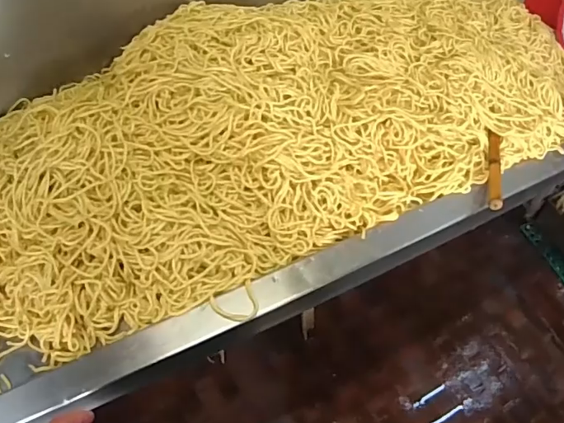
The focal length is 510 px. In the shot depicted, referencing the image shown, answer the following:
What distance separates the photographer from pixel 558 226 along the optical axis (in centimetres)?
175.7

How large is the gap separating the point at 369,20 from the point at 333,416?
1.058m

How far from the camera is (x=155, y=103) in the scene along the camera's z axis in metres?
0.774

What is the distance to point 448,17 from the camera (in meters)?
1.042

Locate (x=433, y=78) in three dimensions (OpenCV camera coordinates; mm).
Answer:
(285, -261, 929)

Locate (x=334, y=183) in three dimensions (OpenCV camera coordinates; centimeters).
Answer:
(7.9, -4.2, 77.5)

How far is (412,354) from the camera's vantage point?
1.476 meters

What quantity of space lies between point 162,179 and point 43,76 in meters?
0.412

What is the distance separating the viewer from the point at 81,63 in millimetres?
933

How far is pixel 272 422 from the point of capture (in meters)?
1.345

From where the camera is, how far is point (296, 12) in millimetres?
980

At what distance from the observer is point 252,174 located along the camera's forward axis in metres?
0.752

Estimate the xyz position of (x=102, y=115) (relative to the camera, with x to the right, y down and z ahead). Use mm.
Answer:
(-283, -151, 755)

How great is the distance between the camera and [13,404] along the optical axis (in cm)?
58.8
